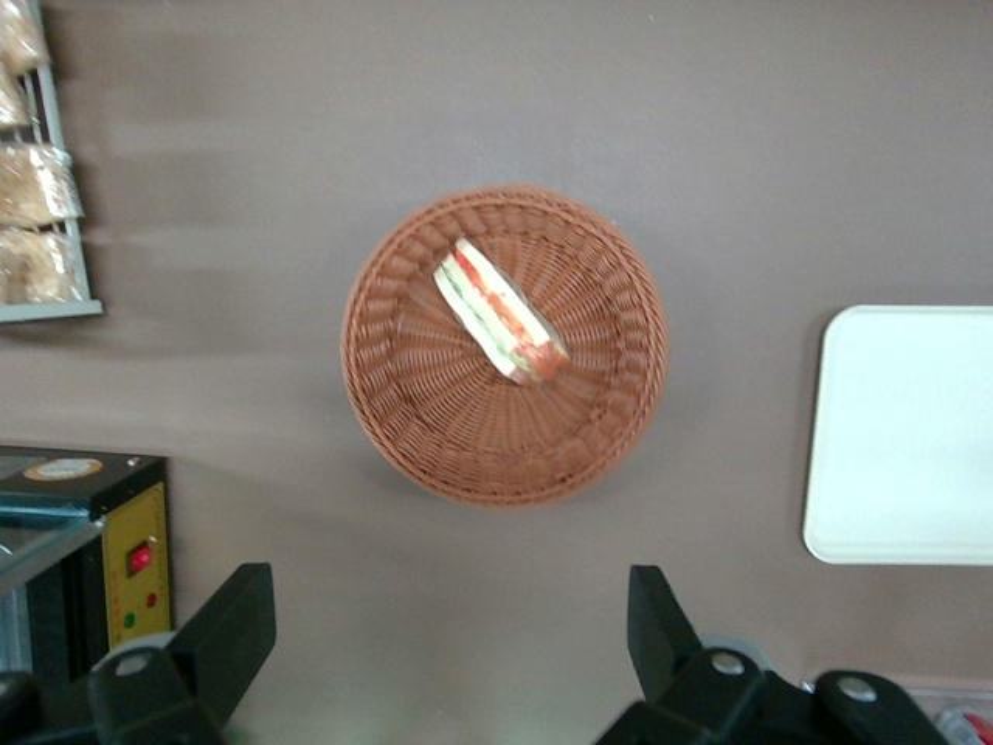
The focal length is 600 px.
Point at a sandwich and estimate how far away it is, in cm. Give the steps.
Position in the image: (500, 312)
Opposite edges: (472, 336), (520, 294)
Apparent size = √((520 − 472)² + (336 − 294)²) = 64 px
True size ≈ 5.2 cm
Depth = focal length × true size / apparent size = 600 × 5.2 / 64 = 48.8 cm
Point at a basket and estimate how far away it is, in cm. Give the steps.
Position in the image: (418, 435)
Opposite edges: (342, 346), (667, 346)
Apparent size = 667 − 342 = 325 px
True size ≈ 29.3 cm
Depth = focal length × true size / apparent size = 600 × 29.3 / 325 = 54.1 cm
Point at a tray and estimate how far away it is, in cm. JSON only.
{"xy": [906, 435], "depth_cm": 60.2}
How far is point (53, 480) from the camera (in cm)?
54.0
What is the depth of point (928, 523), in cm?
61.8
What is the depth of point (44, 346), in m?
0.605
